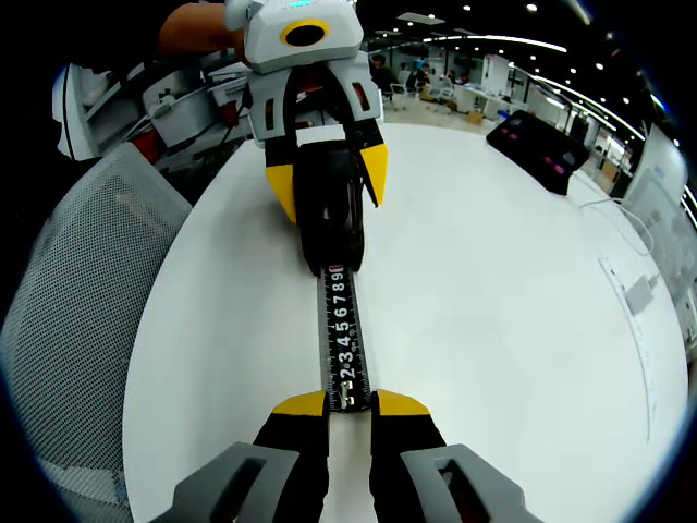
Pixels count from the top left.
> Would you say the case near (329,218) lies more than 70 millimeters from where the camera is?
yes
> Would you say the blade near (340,339) lies more than 300 millimeters from where the camera is?
no
> Would you say the surface at (323,332) lies more than 70 millimeters from where the camera is?
yes
> Would you say the surface at (488,385) lies more than 200 millimeters from where the camera is?
no
